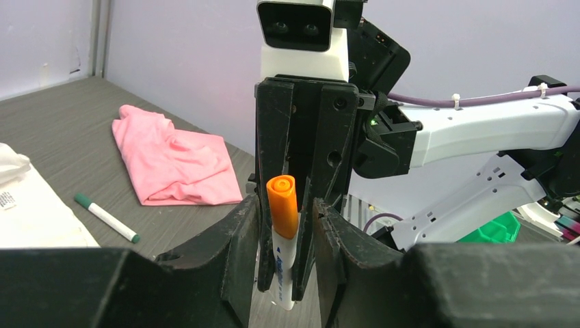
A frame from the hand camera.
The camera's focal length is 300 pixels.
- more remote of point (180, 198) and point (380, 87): Point (180, 198)
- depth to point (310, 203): 170 mm
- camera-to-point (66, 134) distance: 543 mm
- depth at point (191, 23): 661 mm
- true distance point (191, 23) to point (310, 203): 643 mm
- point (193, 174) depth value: 582 mm
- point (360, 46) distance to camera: 242 mm
